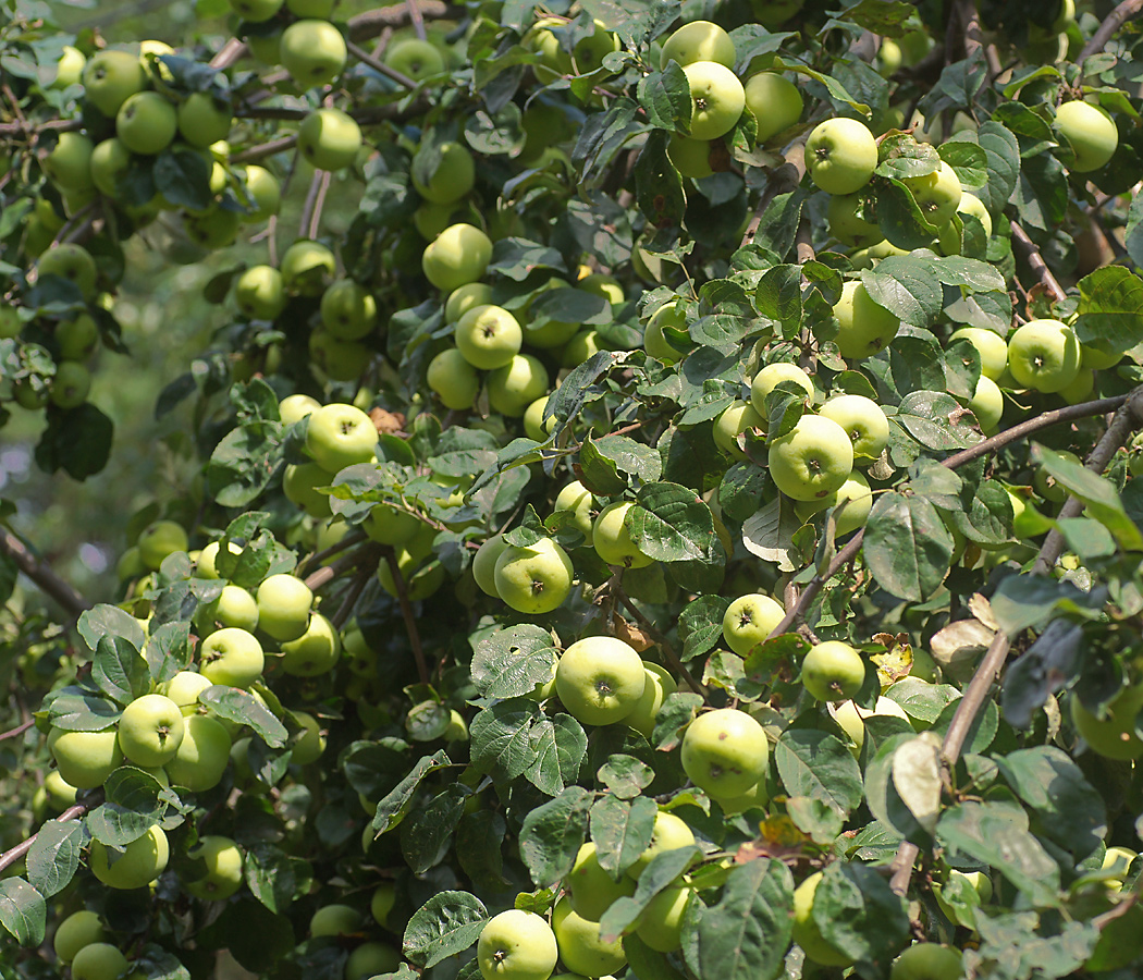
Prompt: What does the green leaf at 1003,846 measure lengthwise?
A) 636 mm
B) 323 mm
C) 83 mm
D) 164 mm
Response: C) 83 mm

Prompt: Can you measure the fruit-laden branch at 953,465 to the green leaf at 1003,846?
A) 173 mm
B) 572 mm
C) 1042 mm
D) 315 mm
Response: D) 315 mm

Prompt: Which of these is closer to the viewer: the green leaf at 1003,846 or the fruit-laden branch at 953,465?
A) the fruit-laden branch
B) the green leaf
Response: B) the green leaf

